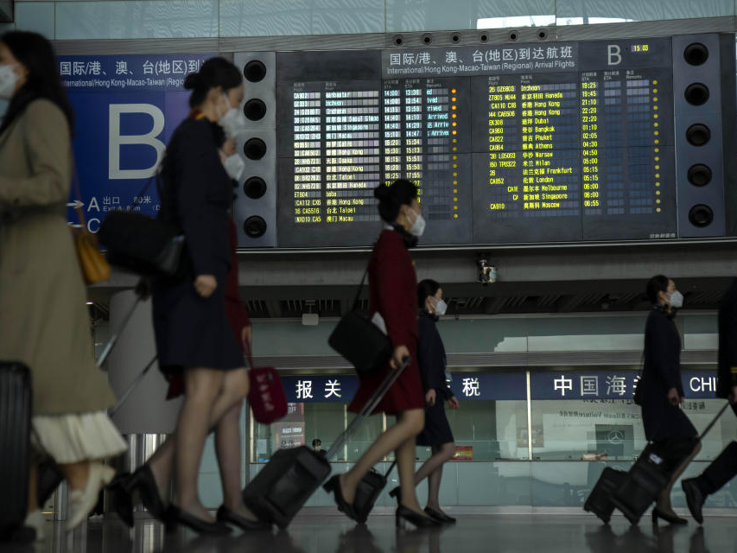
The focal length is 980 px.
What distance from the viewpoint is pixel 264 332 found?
10.7 metres

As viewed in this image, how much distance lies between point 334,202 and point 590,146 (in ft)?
6.80

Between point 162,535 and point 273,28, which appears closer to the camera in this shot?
point 162,535

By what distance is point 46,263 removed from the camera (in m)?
2.87

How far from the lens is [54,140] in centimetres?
294

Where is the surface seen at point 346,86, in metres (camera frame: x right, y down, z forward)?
(-0.17, -1.53, 7.90)

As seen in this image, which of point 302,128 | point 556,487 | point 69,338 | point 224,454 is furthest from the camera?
point 556,487

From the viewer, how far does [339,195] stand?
7.81m

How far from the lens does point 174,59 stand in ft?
26.5

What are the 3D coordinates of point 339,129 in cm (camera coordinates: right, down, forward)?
(-24, -118, 785)

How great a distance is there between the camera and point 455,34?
8018 millimetres

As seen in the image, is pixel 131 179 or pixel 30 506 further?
pixel 131 179

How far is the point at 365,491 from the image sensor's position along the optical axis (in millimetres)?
5016

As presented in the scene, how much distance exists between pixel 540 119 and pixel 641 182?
36.8 inches

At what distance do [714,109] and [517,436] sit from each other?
14.4ft

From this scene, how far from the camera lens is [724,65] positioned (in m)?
7.75

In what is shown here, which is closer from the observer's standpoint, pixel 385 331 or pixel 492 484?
pixel 385 331

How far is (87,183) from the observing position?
7.92 metres

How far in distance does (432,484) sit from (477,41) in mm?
3637

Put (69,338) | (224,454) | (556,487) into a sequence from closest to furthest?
(69,338)
(224,454)
(556,487)

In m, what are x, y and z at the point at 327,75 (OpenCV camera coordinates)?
(-0.34, -1.64, 7.95)

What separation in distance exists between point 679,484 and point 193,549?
287 inches

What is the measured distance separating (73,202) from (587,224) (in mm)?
4126
